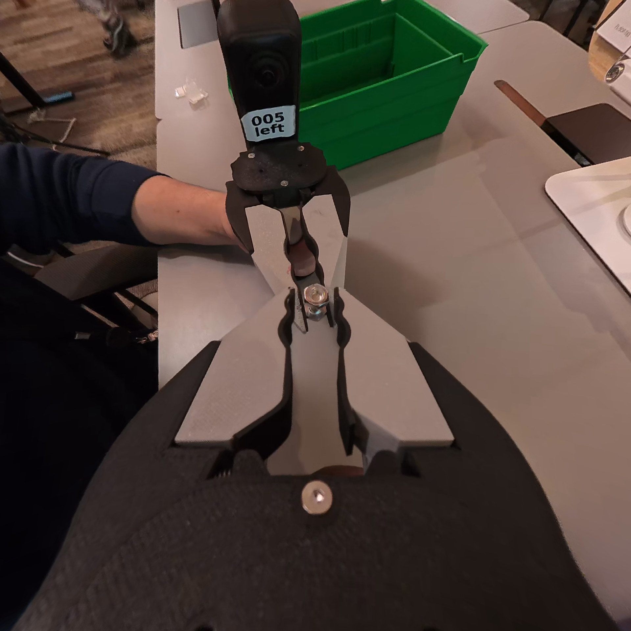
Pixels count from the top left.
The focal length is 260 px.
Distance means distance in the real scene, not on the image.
how far is it point (326,215) to point (608,217)
=> Approx. 36.1cm
how far is it point (200,126) to point (505,81)
=> Approx. 53.0cm
how far is it point (544,163) to point (432,314)
=> Approx. 28.6cm
what is distance of point (200,126) to the camera
=> Approx. 48.0cm
Which lies at the greater depth: point (505,81) or point (345,371)?
=> Point (505,81)
Need the closer of point (544,163) and point (608,217) to the camera.
=> Point (608,217)
Tell me the distance between the camera and point (326,215).
=> Approx. 19.2cm
Say the depth of point (432,314).
=> Approx. 28.9cm
